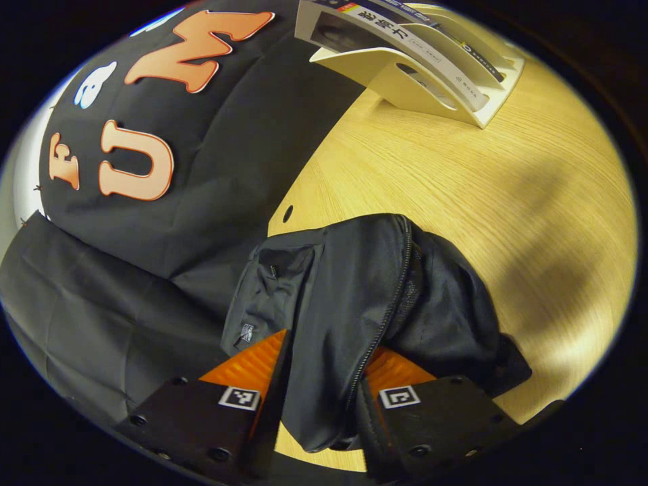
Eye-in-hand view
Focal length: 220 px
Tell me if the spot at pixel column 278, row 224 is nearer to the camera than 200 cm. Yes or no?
Yes.
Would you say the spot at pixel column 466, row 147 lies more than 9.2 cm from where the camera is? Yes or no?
Yes.
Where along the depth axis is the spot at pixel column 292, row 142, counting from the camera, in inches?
I'd estimate 23.2 in.
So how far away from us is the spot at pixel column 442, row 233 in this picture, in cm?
About 18.0 cm.
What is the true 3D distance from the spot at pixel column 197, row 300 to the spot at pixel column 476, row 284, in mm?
Close to 1075 mm.
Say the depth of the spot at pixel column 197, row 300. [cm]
Close to 87.3 cm.
